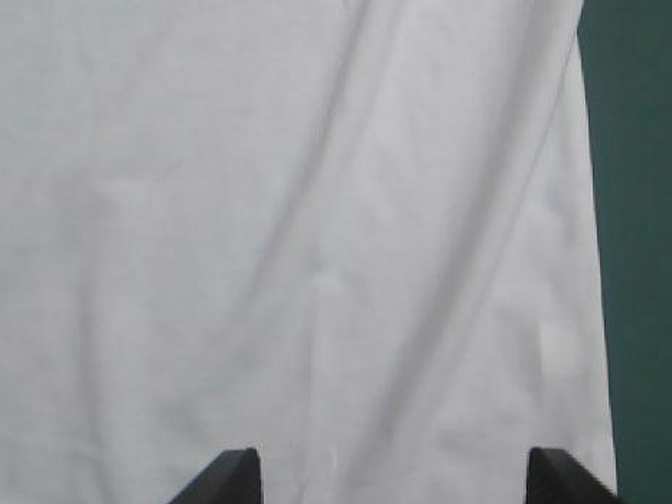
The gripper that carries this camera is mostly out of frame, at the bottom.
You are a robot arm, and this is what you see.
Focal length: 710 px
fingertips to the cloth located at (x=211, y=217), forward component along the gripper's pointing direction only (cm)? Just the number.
17.4
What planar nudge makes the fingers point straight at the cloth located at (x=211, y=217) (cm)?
left: 6.9, up: 0.9
